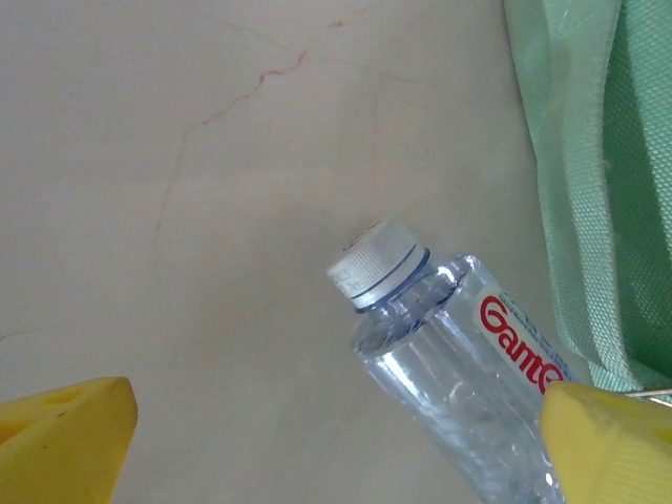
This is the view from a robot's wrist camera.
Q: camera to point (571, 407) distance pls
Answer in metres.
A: That's 0.084 metres.
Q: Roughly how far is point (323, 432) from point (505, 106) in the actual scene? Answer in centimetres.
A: Roughly 15.9 centimetres.
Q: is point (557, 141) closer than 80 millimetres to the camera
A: No
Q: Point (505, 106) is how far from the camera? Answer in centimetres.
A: About 17.5 centimetres.
